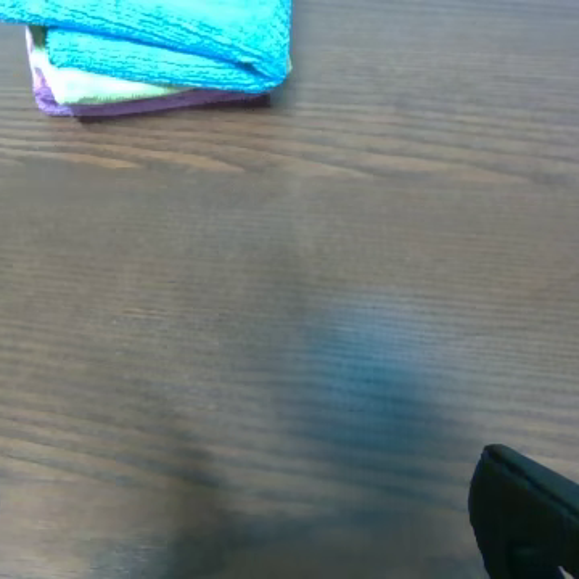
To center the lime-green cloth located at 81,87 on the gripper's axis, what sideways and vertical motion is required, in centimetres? 8.0 cm to the left and 4.6 cm up
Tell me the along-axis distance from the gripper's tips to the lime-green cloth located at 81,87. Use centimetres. 24.4 cm
